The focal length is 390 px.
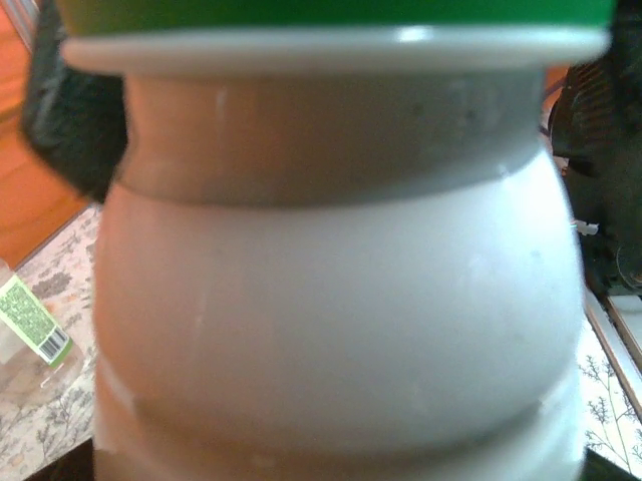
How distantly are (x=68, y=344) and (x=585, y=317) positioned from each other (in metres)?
0.452

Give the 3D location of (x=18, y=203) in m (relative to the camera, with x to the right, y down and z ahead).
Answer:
(-0.497, -0.059, 0.634)

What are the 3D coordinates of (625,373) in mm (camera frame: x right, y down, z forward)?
(208, 92, 265)

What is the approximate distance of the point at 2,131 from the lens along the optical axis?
0.613 meters

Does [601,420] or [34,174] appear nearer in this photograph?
[601,420]

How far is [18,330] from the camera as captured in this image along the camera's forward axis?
0.320 metres

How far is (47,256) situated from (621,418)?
0.703 metres

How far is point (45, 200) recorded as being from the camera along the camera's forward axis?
681 mm

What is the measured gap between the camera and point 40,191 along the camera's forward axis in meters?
0.674

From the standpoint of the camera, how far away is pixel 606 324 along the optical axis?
0.299m

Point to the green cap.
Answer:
[330,10]

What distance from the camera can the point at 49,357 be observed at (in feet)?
1.127

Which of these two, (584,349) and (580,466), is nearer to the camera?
(580,466)

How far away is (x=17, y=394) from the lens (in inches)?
14.63

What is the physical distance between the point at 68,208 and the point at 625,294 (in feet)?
2.741

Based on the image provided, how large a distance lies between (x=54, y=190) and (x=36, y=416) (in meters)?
0.488

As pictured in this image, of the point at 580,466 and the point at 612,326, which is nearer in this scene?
the point at 580,466

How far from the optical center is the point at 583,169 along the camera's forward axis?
34.4 centimetres
